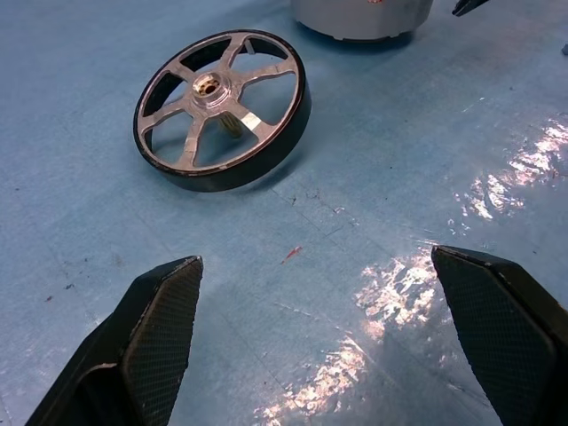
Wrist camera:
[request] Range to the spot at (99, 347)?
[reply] ~62 mm
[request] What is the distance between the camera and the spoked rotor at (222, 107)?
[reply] ~141 mm
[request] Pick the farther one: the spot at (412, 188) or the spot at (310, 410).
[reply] The spot at (412, 188)
